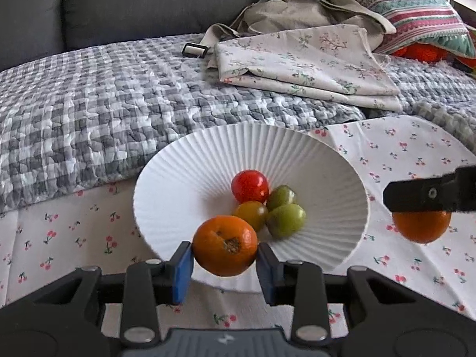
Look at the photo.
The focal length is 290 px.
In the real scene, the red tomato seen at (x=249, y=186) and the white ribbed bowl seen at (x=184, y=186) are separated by 6.6cm, point to point.
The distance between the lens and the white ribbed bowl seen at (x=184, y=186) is 28.8cm.
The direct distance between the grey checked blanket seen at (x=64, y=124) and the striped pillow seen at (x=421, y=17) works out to 71.5cm.
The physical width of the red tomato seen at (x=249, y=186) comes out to 3.5cm.
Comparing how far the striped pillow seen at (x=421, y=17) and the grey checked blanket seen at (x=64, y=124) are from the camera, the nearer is the grey checked blanket.
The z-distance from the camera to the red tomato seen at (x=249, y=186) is 26.9cm.
